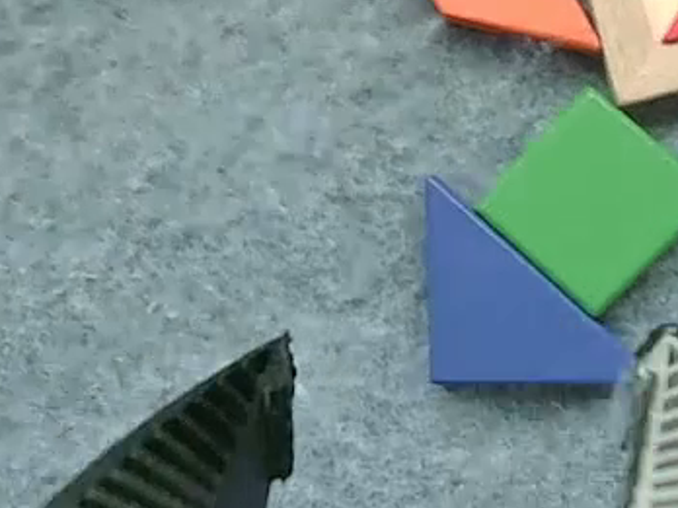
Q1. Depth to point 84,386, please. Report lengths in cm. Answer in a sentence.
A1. Measured from the camera, point 84,386 is 22.7 cm away.

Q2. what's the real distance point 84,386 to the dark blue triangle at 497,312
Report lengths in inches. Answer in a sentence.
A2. The actual distance between point 84,386 and the dark blue triangle at 497,312 is close to 4.3 in.

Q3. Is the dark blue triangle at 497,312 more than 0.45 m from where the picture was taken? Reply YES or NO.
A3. NO

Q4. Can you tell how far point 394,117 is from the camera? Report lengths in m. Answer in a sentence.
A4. Point 394,117 is at a depth of 0.202 m.

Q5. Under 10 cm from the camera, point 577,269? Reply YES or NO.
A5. NO

